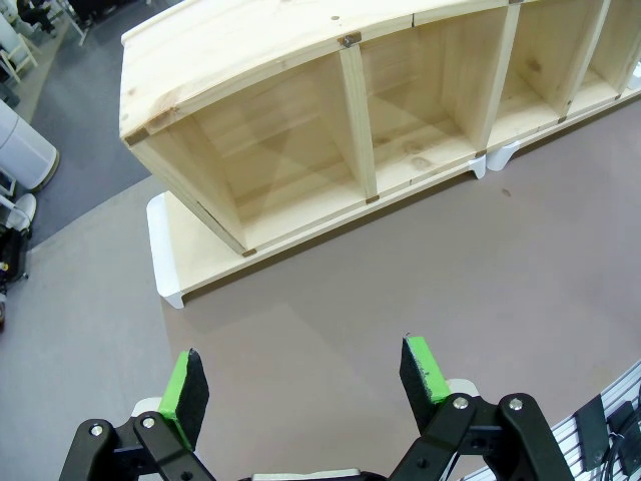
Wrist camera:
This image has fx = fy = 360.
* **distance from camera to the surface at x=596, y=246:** 46.8 cm
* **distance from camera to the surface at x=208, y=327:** 54.1 cm
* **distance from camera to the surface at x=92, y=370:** 156.3 cm
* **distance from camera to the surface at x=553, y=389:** 40.9 cm
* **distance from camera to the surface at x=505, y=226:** 51.2 cm
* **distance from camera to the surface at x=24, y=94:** 301.8 cm
